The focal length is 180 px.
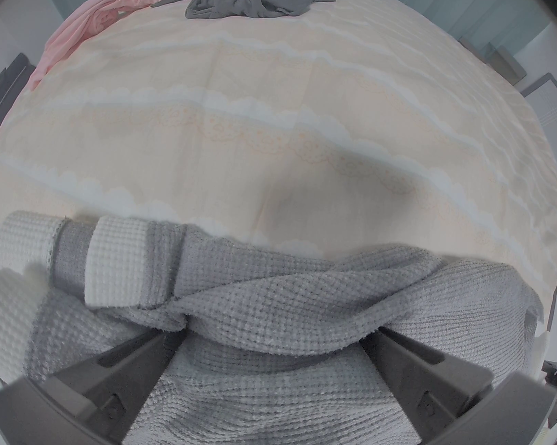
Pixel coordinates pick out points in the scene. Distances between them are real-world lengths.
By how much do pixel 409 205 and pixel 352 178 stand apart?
44 millimetres

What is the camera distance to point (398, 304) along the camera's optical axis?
6.3 cm

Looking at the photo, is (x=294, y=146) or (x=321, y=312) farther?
(x=294, y=146)

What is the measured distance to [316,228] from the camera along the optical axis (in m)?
0.090

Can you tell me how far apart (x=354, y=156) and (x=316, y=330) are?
0.097m

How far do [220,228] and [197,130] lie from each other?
6.1 centimetres

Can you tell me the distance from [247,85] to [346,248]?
0.393 feet

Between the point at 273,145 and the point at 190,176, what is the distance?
1.88 inches

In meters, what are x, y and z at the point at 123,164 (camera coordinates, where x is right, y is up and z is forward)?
(-0.093, 0.038, 0.083)

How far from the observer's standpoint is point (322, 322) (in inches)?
2.42

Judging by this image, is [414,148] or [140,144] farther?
[414,148]

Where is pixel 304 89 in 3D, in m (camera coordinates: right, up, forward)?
(0.018, 0.091, 0.106)

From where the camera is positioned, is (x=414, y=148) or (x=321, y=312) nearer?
(x=321, y=312)

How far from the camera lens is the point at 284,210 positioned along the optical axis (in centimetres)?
9.0

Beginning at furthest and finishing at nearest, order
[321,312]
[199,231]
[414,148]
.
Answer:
[414,148] → [199,231] → [321,312]

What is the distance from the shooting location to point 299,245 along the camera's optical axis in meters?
0.088

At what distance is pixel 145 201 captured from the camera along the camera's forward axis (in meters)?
0.082

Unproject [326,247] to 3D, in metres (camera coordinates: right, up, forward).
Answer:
(0.025, -0.013, 0.089)

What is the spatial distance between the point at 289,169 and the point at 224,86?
7.6cm

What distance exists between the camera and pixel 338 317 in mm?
64

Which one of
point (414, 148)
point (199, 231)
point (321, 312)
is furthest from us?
point (414, 148)

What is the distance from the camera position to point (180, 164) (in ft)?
0.288

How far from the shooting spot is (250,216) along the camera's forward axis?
87 mm
